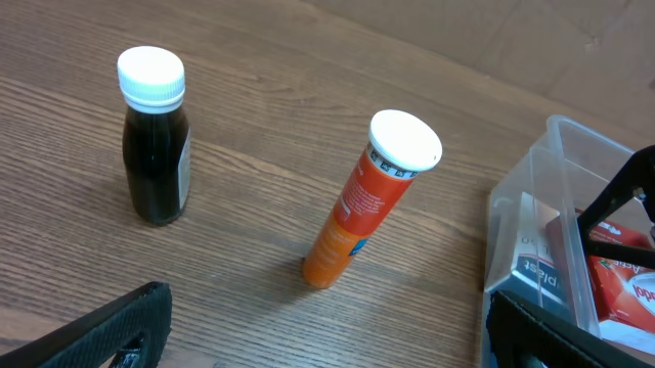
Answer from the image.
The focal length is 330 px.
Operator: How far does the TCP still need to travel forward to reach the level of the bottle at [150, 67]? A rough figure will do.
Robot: That'd be 95 mm.
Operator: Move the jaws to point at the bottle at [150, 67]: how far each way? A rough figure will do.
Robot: Move 84 mm left and 53 mm up.
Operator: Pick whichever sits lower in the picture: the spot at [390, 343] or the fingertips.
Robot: In the picture, the spot at [390, 343] appears lower than the fingertips.
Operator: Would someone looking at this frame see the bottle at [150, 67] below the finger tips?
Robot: No.
